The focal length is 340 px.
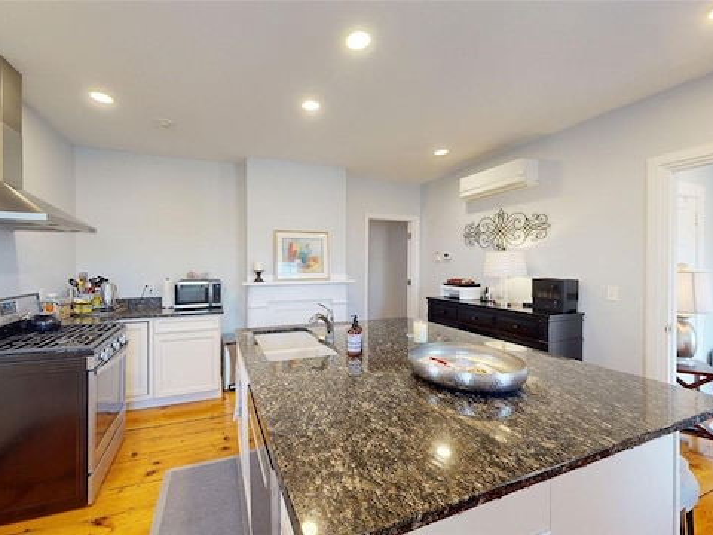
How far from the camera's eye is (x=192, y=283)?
11.0ft

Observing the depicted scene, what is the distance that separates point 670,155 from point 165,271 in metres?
4.47

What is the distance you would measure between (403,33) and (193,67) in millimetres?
1245

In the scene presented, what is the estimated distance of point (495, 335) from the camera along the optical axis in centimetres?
333

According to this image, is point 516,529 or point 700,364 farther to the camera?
point 700,364

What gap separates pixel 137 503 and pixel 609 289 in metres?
3.63

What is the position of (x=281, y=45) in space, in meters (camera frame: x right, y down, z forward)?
(-0.43, -1.22, 1.82)

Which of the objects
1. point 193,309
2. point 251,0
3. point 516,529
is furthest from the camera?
point 193,309

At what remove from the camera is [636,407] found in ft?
3.70

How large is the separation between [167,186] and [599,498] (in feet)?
13.4

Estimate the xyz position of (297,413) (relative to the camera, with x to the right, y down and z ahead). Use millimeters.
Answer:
(-180, 429, 977)

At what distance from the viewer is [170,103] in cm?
239

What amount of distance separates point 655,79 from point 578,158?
0.76m

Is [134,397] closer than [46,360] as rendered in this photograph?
No

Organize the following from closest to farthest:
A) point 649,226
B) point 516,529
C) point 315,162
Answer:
point 516,529 < point 649,226 < point 315,162

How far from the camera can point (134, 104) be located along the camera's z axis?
93.7 inches

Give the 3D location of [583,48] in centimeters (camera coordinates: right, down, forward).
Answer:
(123, -121, 200)

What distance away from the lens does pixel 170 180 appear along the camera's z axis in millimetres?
3582

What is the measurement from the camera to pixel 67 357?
169 cm

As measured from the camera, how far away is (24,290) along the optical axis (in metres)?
2.24

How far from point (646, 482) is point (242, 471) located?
1628 mm

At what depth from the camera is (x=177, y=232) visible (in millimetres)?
3631
